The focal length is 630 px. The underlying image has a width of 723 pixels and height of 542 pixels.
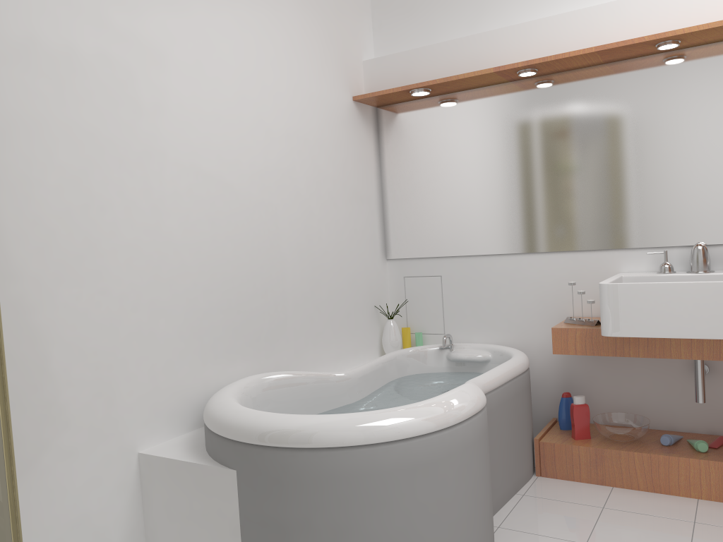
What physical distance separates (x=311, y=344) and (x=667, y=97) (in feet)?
6.58

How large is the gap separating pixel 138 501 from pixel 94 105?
1.34 meters

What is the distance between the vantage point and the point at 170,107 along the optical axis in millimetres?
2318

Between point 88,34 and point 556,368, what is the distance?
8.43ft

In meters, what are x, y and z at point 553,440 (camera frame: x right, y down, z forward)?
(0.90, 0.79, 2.94)

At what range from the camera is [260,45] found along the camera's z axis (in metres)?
2.77

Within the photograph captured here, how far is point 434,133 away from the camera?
346 centimetres

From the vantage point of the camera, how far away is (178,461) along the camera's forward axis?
2048 millimetres

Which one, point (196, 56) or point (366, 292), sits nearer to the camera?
point (196, 56)

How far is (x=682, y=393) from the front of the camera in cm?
293

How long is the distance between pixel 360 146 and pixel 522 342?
1379mm

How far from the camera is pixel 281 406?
256 centimetres

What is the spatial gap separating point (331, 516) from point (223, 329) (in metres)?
0.98

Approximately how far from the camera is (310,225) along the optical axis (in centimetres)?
305

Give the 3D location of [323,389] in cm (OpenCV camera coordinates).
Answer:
(-17, 51, 273)

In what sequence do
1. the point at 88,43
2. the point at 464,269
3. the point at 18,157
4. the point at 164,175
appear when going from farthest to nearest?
the point at 464,269 > the point at 164,175 > the point at 88,43 > the point at 18,157

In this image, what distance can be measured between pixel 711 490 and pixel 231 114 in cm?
251

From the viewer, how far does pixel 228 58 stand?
259cm

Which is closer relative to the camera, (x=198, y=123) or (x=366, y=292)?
(x=198, y=123)

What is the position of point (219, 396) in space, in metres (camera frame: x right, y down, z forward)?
(-0.50, 0.44, 2.20)

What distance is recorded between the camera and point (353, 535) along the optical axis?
1798 millimetres

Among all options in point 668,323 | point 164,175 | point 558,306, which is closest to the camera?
point 164,175

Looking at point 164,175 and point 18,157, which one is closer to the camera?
point 18,157
